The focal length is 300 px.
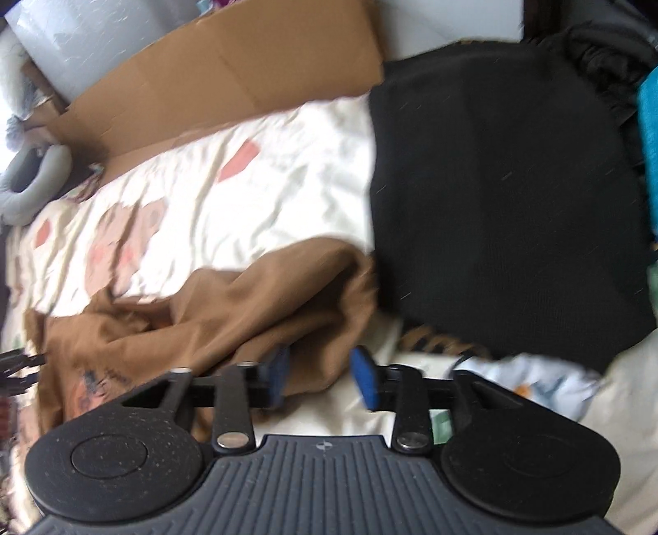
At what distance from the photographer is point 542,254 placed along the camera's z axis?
0.172 metres

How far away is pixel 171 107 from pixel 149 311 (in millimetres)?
437

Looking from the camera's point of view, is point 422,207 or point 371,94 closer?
point 422,207

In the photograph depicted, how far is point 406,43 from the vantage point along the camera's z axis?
313mm

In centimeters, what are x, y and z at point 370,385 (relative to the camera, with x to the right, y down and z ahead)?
(1.4, 3.3, 9.2)

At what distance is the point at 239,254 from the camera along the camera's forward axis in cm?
32.9

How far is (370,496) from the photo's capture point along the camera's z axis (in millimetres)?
42

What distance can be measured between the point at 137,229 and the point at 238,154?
199 mm

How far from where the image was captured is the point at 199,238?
36.0 cm

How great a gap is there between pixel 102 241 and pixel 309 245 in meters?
0.448

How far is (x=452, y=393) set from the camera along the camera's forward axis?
0.079 meters

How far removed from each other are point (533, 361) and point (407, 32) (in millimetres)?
407

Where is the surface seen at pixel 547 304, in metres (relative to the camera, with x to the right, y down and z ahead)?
(0.152, 0.018, 0.170)

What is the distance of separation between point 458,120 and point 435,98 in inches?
1.18

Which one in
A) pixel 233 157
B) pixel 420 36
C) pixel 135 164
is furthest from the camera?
pixel 135 164

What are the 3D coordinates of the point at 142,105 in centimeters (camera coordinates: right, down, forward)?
(-39.1, -37.1, 49.2)

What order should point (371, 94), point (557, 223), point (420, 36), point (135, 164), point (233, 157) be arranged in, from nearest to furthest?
point (557, 223), point (371, 94), point (420, 36), point (233, 157), point (135, 164)

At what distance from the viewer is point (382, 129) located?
0.723 feet

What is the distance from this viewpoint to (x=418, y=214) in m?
0.204

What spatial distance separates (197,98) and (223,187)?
244 millimetres

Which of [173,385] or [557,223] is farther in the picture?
[557,223]

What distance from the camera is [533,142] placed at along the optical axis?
183 millimetres

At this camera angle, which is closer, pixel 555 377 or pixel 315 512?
pixel 315 512
